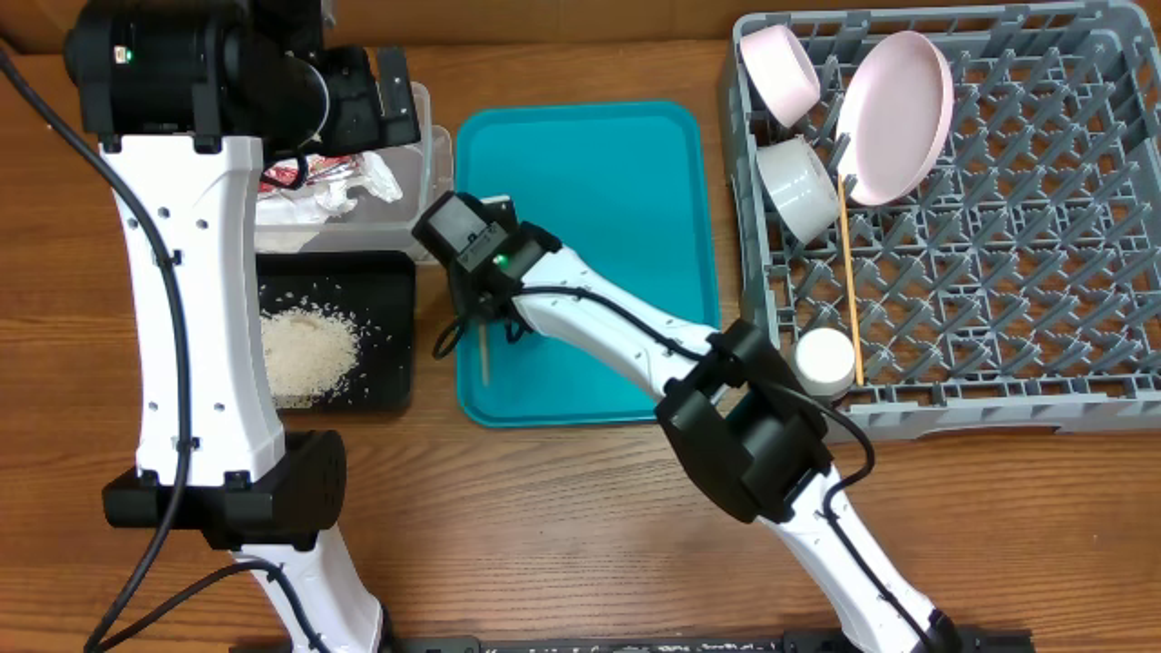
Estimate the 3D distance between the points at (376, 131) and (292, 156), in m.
0.062
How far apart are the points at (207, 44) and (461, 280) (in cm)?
48.6
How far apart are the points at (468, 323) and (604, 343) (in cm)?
28.6
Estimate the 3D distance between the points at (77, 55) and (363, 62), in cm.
20.0
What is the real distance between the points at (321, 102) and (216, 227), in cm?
15.8
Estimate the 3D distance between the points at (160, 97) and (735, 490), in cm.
41.0
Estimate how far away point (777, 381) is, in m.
0.564
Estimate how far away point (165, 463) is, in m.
0.423
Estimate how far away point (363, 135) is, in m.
0.561
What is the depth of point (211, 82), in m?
0.384
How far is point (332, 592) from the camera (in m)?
0.590
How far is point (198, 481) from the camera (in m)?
0.425
